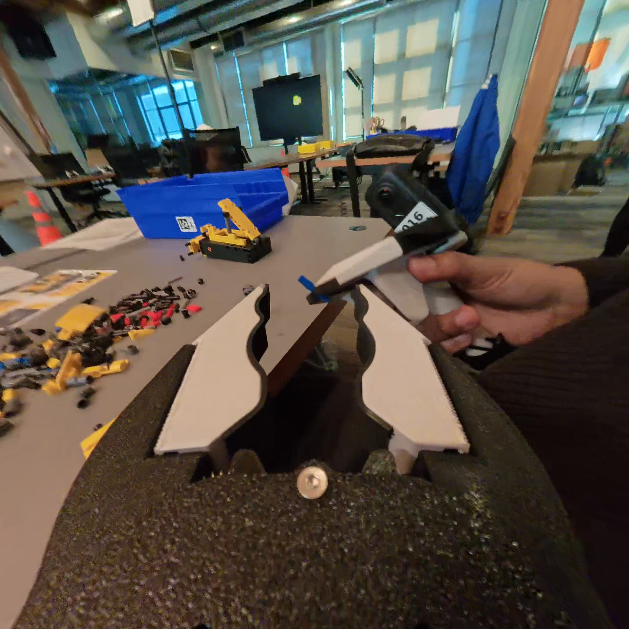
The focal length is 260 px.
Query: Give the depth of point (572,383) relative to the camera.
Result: The camera sees point (572,383) at a depth of 126 millimeters.
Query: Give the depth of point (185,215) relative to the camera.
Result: The camera sees point (185,215) at a depth of 522 millimeters.
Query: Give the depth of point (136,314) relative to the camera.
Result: The camera sees point (136,314) at a depth of 304 millimeters.
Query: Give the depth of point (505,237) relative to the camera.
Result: The camera sees point (505,237) at a depth of 2308 millimeters.
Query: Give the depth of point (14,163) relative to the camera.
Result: The camera sees point (14,163) at a depth of 412 millimeters.
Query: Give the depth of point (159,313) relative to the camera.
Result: The camera sees point (159,313) at a depth of 303 millimeters.
